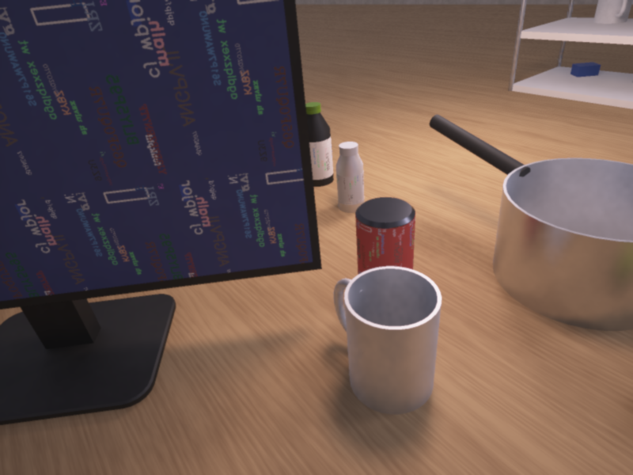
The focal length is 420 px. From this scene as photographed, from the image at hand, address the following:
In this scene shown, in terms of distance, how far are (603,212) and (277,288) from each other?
44.7 centimetres

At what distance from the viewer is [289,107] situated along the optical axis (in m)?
0.359

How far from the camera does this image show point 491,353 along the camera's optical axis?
44.2cm

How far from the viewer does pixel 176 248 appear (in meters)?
0.423

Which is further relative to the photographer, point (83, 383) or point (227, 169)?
point (83, 383)

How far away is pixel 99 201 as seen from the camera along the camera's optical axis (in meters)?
0.389

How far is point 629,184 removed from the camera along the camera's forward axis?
0.533 meters

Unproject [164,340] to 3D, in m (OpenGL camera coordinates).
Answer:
(-0.175, -0.119, -0.487)

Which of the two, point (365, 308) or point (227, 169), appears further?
point (365, 308)

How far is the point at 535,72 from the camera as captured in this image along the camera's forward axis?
4.555 ft

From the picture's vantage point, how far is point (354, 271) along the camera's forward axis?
0.580 metres

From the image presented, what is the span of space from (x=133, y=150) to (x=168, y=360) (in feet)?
0.776

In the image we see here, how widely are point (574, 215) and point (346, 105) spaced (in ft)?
2.628

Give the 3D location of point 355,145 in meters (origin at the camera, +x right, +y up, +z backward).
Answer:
(0.062, 0.146, -0.671)

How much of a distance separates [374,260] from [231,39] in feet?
0.865

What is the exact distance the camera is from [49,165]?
1.204ft

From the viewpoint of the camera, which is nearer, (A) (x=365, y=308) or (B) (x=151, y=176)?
(B) (x=151, y=176)
